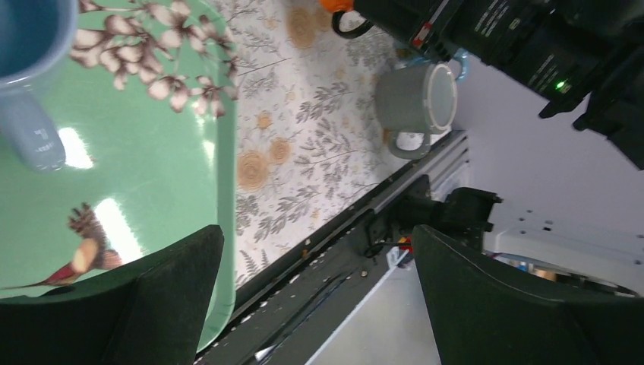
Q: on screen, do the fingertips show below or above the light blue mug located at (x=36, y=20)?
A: The fingertips appear below the light blue mug located at (x=36, y=20) in the shot.
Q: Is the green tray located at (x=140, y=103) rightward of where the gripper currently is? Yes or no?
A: No.
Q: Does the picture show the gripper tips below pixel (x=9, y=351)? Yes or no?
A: No.
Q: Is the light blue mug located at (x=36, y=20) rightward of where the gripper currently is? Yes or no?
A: No.
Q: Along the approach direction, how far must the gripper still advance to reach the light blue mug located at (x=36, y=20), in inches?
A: Looking down the gripper's axis, the fingertips are behind the light blue mug located at (x=36, y=20) by 4.7 in.
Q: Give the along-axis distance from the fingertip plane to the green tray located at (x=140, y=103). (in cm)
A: Depth-wise, along the approach, the green tray located at (x=140, y=103) lies in front of the fingers by 13.0 cm.
